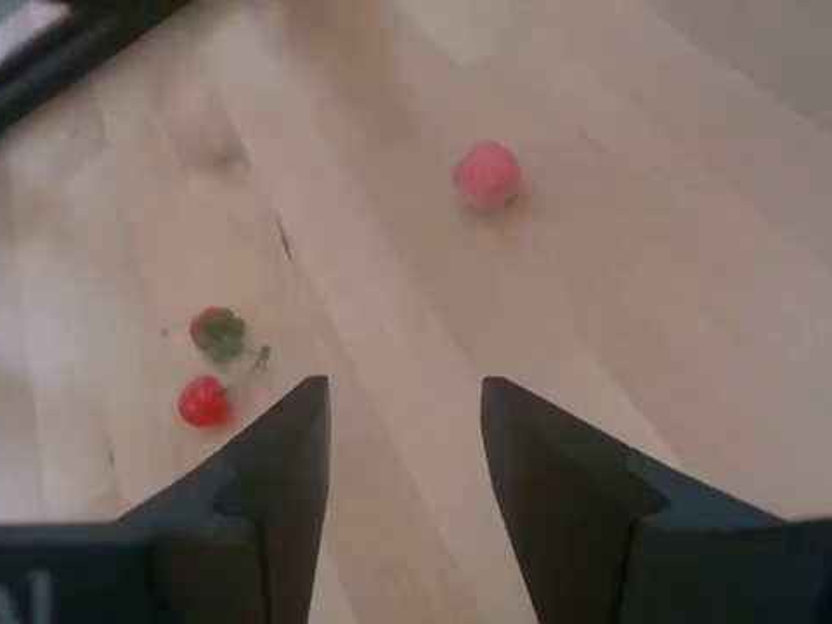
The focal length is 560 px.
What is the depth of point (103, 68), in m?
0.49
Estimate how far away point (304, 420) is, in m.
0.08
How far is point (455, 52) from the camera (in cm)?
34.8
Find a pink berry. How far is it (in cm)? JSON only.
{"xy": [487, 172], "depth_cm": 27.0}
